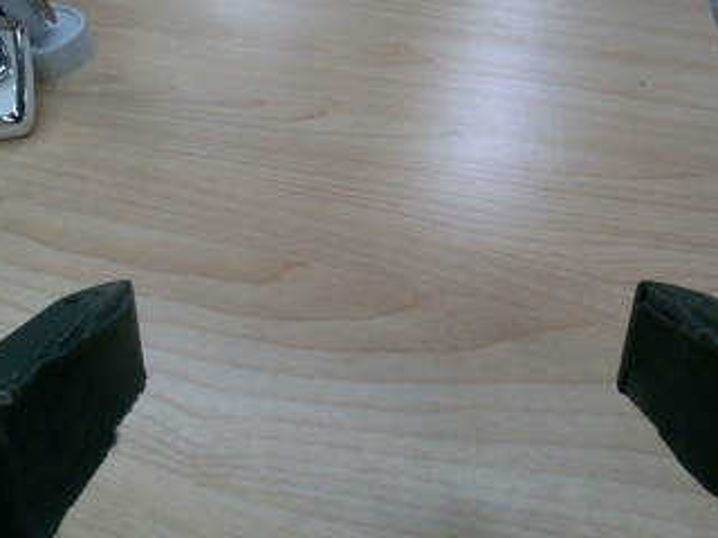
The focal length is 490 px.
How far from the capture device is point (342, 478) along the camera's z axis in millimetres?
143

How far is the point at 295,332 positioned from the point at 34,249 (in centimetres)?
11.3

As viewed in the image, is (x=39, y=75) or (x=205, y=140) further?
(x=39, y=75)

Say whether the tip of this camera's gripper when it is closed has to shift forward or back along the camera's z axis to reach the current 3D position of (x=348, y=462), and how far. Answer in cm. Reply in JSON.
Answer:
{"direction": "forward", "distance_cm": 3.3}

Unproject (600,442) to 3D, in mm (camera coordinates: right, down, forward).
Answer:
(75, 54, 153)

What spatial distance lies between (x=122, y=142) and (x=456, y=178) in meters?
0.16

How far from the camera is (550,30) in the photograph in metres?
0.31

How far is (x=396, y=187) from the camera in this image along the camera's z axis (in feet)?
0.71

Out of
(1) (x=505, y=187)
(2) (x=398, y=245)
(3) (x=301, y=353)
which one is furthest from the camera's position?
(1) (x=505, y=187)

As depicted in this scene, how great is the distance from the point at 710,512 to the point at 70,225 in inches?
9.58

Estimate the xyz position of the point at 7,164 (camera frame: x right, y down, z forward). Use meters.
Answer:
(-0.162, -0.048, 0.218)

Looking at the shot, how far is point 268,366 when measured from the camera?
16.4 centimetres

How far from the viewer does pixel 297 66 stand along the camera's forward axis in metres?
0.27

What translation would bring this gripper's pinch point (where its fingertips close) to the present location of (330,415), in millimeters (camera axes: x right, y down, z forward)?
(-13, 40, 42)

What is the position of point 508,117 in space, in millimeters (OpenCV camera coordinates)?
(76, -77, 250)

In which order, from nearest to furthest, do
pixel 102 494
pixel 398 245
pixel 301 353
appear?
pixel 102 494, pixel 301 353, pixel 398 245

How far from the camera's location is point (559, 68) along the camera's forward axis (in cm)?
28.1

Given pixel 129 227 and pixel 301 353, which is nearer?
pixel 301 353

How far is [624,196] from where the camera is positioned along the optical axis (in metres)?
0.22

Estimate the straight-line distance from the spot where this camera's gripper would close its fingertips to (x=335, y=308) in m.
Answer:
0.07

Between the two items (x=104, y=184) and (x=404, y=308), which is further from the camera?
(x=104, y=184)

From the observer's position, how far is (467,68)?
0.28 metres

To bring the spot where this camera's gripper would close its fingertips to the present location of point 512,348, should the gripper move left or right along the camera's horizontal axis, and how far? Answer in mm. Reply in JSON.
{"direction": "right", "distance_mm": 49}

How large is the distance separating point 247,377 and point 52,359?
10.1cm

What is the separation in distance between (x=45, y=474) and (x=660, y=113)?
29.7 cm

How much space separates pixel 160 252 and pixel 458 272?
118 mm

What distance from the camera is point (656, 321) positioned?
79 millimetres
